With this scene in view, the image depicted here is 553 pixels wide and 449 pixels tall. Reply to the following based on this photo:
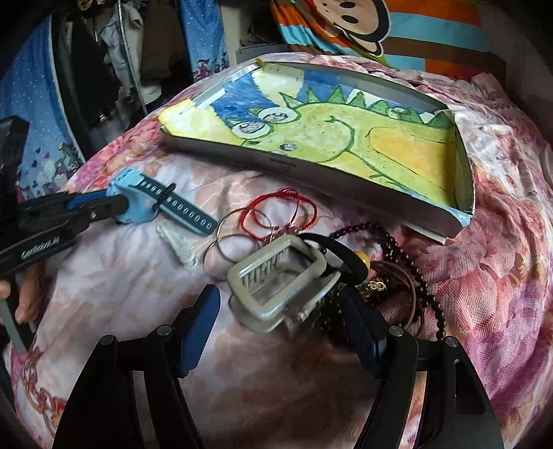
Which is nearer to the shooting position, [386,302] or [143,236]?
[386,302]

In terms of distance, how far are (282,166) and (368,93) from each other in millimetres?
232

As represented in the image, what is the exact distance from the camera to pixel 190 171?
20.2cm

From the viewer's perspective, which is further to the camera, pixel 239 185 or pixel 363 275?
pixel 239 185

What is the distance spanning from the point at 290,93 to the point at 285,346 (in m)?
0.33

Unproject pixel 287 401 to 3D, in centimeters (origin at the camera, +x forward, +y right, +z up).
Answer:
(7.1, 0.4, -7.3)

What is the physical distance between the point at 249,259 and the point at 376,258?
97 mm

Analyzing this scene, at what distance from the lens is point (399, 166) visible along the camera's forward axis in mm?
180

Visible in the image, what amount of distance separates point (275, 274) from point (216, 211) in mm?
72

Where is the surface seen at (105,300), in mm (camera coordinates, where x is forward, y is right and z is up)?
(115, -131, -51)

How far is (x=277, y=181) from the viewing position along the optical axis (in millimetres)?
181

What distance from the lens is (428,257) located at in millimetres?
127

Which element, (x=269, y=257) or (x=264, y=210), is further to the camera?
(x=264, y=210)

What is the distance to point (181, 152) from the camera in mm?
225

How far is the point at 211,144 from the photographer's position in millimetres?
188

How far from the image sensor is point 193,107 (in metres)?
0.24

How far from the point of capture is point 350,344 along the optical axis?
0.333ft
